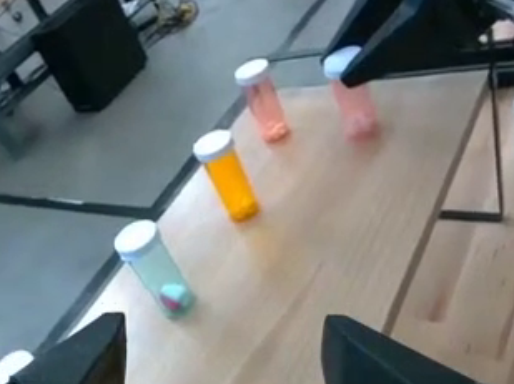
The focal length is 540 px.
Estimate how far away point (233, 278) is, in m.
0.34
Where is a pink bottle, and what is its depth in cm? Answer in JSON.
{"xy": [253, 73], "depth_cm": 40.1}
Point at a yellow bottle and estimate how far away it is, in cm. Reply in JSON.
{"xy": [212, 150], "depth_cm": 34.1}
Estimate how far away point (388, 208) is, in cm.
32.4
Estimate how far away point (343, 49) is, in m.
0.36
